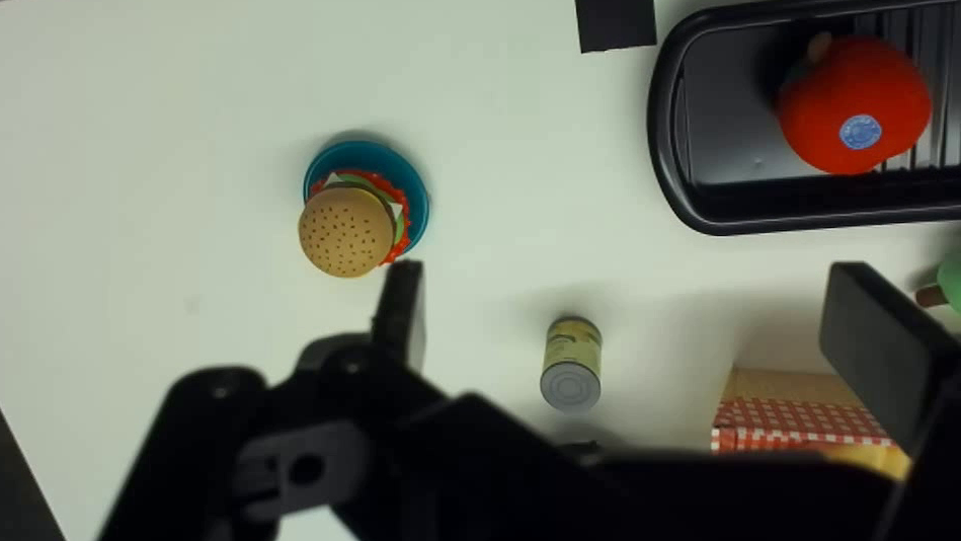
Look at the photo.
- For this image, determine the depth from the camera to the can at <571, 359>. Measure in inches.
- 21 in
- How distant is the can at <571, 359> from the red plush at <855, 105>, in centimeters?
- 25 cm
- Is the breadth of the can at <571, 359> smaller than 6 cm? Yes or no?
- Yes
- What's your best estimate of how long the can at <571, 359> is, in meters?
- 0.07 m
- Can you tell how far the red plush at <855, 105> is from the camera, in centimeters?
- 41 cm
